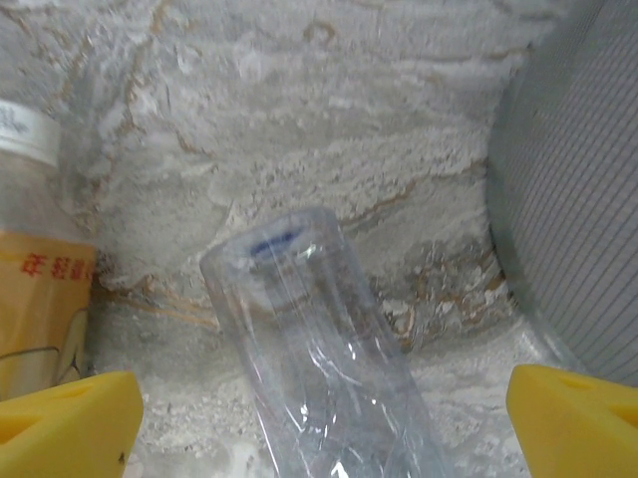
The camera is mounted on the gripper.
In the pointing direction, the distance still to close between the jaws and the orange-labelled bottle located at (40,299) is 3 centimetres.
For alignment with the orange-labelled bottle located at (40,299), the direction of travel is left.
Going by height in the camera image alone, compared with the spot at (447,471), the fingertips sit higher.
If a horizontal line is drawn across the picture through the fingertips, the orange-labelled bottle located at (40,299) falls above it.
